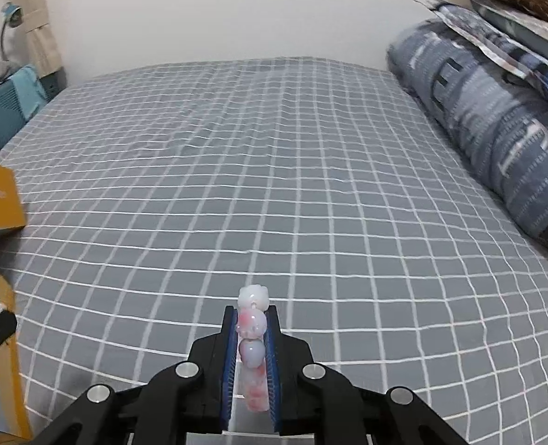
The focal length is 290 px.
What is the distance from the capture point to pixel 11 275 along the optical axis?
29.8 centimetres

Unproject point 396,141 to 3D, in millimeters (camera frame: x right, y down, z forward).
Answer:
(297, -199, 630)

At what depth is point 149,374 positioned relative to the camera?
23.1cm

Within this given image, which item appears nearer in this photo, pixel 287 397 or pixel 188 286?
pixel 287 397

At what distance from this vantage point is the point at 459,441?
0.133 ft

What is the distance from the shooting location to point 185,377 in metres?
0.07

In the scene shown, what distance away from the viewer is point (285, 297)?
308 mm

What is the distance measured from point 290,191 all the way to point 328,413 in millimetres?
425

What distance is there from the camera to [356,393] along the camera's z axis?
0.203 ft

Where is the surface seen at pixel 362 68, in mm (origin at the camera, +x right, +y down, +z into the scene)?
(339, -581, 925)

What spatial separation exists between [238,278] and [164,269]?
95mm

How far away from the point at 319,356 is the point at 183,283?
176mm

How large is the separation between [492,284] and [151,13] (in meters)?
1.29

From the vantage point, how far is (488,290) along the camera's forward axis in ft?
0.99

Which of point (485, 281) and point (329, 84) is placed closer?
point (485, 281)

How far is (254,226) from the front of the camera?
1.310ft

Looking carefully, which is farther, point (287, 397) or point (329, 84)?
point (329, 84)

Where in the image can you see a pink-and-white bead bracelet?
(253, 351)
